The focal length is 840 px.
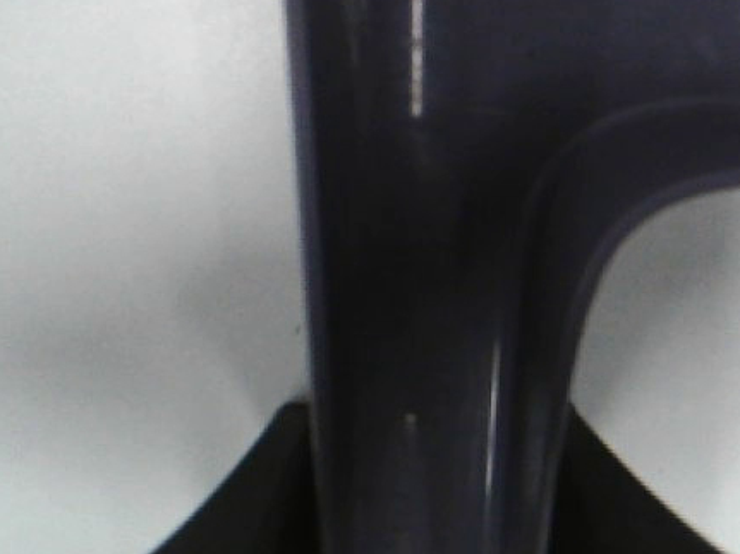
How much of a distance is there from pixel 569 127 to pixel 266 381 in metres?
0.05

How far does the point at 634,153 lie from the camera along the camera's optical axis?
10.5 centimetres

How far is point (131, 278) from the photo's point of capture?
4.31 inches

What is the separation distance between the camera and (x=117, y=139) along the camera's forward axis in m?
0.10

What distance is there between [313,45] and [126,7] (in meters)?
0.02

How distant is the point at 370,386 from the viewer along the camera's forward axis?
0.380 feet

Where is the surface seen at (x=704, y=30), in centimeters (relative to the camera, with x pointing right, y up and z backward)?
(4.0, 3.0, -9.9)

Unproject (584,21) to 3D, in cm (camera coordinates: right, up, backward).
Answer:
(2.5, 3.0, -9.8)

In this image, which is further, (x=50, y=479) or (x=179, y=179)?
(x=50, y=479)

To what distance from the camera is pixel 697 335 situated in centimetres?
11.4

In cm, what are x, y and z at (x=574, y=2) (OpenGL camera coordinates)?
(2.4, 3.2, -9.7)

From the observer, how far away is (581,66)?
0.329 ft

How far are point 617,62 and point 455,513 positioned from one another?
6.6 cm

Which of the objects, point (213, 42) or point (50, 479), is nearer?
point (213, 42)

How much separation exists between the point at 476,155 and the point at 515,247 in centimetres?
1.4

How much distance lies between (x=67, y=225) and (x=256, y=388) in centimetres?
3.2

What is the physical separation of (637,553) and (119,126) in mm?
72

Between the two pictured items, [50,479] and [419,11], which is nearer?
[419,11]

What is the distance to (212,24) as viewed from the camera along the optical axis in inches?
3.74

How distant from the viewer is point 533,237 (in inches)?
4.30

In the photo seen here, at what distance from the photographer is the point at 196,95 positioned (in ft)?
0.32
